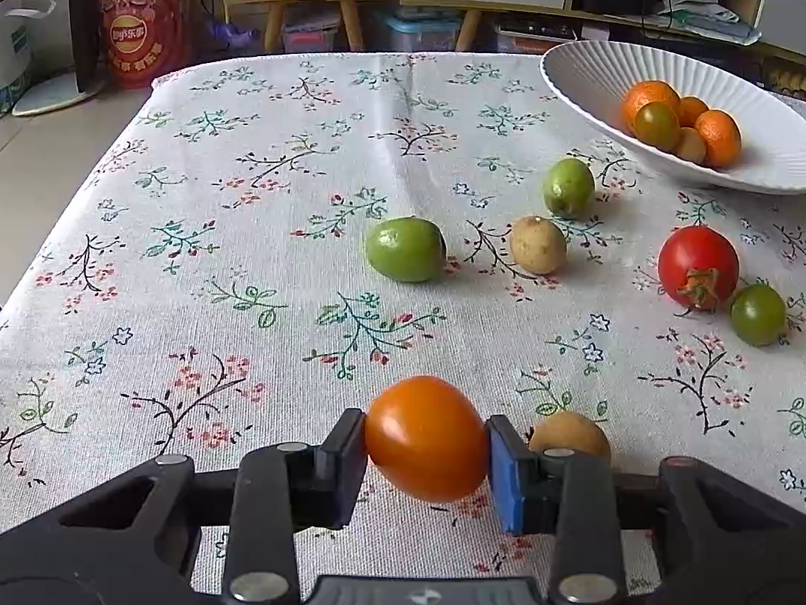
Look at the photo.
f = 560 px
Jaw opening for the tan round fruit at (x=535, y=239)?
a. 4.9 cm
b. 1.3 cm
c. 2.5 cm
c. 2.5 cm
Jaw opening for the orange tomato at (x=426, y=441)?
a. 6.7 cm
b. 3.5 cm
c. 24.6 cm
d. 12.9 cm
b. 3.5 cm
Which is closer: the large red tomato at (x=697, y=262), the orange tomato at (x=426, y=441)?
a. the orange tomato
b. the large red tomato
a. the orange tomato
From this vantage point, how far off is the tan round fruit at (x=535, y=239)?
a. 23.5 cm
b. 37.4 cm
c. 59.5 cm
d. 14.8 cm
a. 23.5 cm
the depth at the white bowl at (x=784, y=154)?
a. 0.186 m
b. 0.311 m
b. 0.311 m
